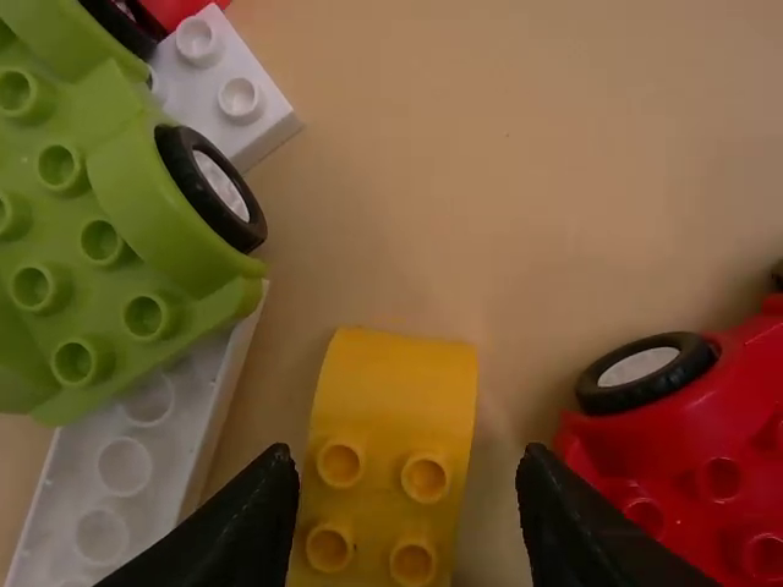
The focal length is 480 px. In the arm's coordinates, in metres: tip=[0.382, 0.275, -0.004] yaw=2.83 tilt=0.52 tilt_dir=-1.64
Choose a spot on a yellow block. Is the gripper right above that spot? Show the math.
Yellow block: at (393, 416)
Where the gripper would land: (404, 471)
Error right in the picture ≈ -0.002 m
Error up in the picture ≈ 0.012 m
Picture right, in the arm's axes = (cos(yaw), sin(yaw)) = (cos(2.83), sin(2.83)) = (-0.952, 0.307)
Picture up, in the arm's axes = (-sin(yaw), cos(yaw)) = (-0.307, -0.952)
Move = error right · picture right + error up · picture up = -0.002 · (-0.952, 0.307) + 0.012 · (-0.307, -0.952) = (-0.002, -0.012) m
New position = tip + move = (0.382, 0.275) + (-0.002, -0.012) = (0.380, 0.263) m
Distance to move = √((-0.002)² + (-0.012)²) = 0.012 m
Lined up (within 0.02 m)? 0.012 < 0.02, so yes
